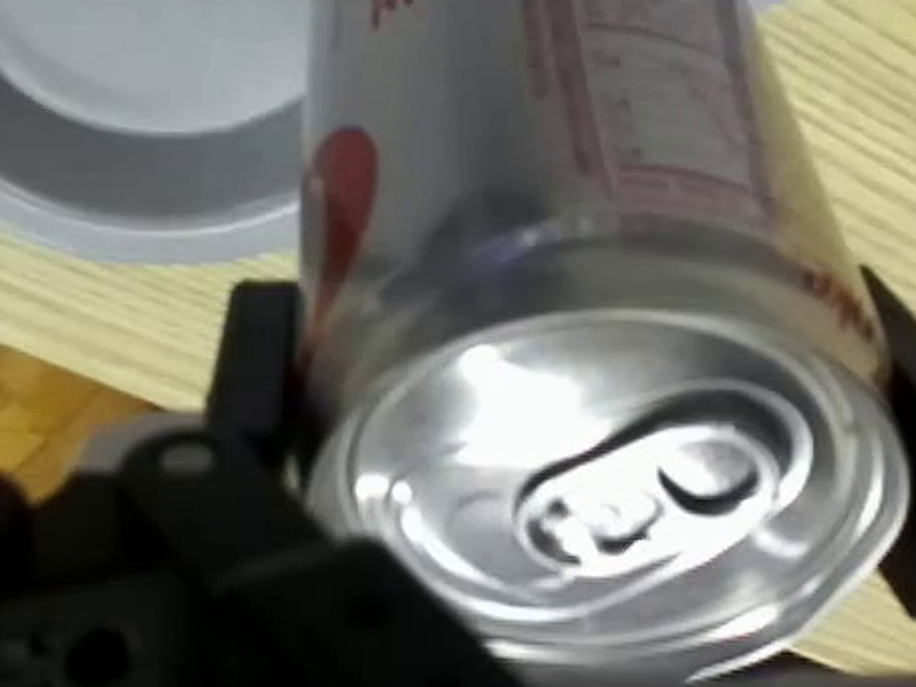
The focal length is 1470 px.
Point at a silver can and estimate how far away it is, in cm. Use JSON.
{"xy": [536, 55], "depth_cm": 15.0}
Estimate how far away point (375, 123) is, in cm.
15.6
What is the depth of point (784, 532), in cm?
13.7
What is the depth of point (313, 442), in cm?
13.9
